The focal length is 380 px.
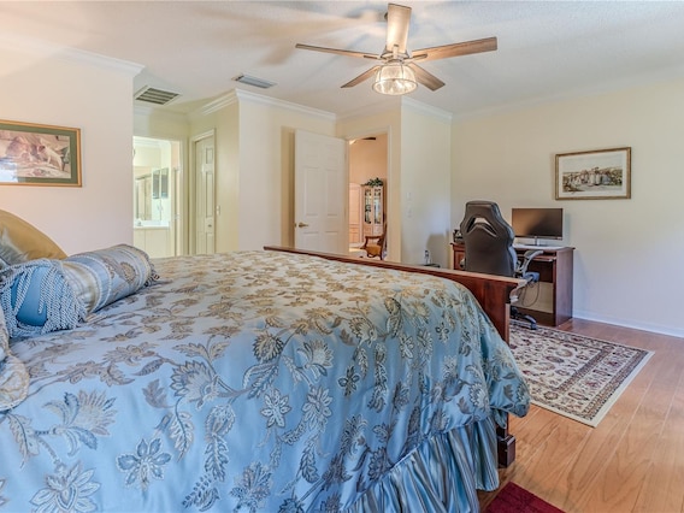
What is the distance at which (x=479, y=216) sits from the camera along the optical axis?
3.48 meters

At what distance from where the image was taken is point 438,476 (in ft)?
4.26

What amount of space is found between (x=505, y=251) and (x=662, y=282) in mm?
1585

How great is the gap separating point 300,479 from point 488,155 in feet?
15.3

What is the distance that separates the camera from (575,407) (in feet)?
7.08

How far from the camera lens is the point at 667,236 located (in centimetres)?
351

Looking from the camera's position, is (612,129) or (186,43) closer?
(186,43)

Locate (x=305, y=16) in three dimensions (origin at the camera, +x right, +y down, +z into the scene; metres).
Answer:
(-0.24, -1.61, 2.57)

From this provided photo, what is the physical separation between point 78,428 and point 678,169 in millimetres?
4591

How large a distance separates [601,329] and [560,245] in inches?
38.6

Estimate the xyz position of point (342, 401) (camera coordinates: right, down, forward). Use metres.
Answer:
(0.00, 0.37, 0.98)

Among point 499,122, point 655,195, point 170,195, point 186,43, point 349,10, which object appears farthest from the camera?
point 170,195

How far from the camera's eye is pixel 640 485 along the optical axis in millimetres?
1538

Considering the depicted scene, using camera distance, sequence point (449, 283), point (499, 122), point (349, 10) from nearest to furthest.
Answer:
1. point (449, 283)
2. point (349, 10)
3. point (499, 122)

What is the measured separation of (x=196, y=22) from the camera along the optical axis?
266cm

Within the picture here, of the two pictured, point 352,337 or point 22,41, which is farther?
point 22,41

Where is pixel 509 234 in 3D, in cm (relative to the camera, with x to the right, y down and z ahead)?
(147, -19, 334)

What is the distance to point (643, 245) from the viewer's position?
3646 mm

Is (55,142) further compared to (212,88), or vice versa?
(212,88)

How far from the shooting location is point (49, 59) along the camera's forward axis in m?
3.07

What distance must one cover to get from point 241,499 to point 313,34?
9.68 feet

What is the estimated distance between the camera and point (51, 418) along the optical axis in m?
0.64

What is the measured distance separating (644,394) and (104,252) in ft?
9.75
